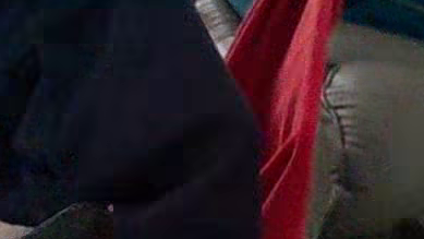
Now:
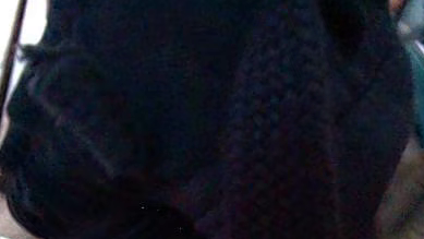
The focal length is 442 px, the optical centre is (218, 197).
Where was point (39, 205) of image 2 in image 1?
moved
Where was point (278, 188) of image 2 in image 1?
moved
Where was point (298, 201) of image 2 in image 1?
moved
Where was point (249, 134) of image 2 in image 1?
moved
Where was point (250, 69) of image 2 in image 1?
moved
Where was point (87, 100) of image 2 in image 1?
moved
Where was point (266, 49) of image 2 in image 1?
moved
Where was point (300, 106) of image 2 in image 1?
moved
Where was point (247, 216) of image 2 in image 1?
moved
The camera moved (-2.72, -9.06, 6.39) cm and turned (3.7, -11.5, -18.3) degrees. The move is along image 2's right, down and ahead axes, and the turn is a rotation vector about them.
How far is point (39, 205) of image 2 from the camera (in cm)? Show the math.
In image 1: it moved, so can't triangulate
Depth by eye ≈ 10.8 cm
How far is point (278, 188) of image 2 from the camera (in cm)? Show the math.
In image 1: it moved, so can't triangulate
Depth by eye ≈ 5.5 cm
